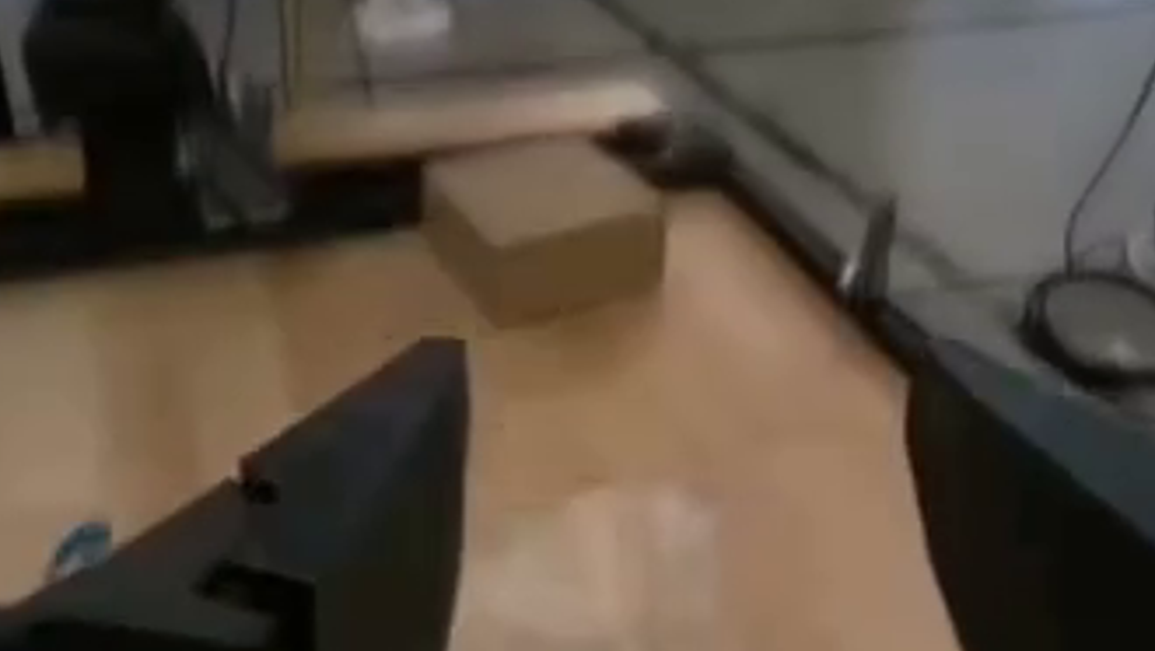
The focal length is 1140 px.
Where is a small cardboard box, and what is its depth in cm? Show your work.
Location: (540, 218)
Edges: (434, 248), (659, 210)
Size in pixels = sqrt((659 - 434)^2 + (248 - 210)^2) = 228 px
Actual size ≈ 13.1 cm
Distance = focal length * actual size / size in pixels = 1140 * 13.1 / 228 = 65.5 cm
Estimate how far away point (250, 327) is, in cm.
60.9
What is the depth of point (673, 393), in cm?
56.5
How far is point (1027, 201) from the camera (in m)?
2.526
